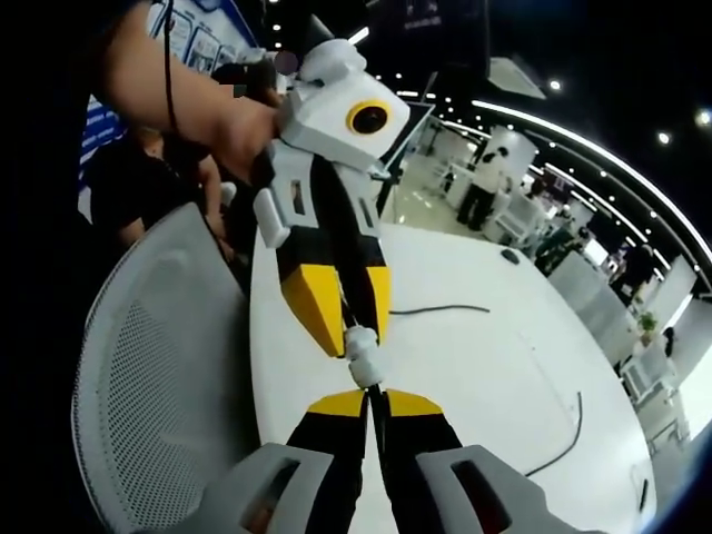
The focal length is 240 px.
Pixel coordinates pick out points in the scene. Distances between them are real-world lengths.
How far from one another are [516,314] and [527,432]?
35.5 centimetres

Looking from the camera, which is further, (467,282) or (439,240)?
(439,240)

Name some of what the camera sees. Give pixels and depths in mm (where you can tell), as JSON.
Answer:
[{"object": "grey mesh chair", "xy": [145, 378]}, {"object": "gland", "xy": [359, 348], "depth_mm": 112}]

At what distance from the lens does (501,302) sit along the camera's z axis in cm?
57.5

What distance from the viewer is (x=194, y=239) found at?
0.239 metres

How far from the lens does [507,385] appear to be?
0.352 metres

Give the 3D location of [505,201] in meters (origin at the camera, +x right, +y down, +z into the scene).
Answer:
(1.862, -1.006, 2.645)

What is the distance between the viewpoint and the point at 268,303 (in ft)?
1.129

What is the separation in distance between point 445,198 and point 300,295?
181.18 inches

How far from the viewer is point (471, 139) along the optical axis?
14.512 feet

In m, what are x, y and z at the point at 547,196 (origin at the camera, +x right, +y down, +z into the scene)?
(2.618, -1.165, 2.506)

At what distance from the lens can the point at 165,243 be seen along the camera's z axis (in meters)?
0.187

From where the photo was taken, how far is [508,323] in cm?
51.0

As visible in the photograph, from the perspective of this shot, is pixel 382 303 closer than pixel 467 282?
Yes

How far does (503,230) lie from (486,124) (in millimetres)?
3776

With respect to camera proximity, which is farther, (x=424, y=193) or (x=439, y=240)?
(x=424, y=193)

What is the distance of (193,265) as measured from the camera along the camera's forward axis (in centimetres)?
23.7

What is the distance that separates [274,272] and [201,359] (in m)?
0.215
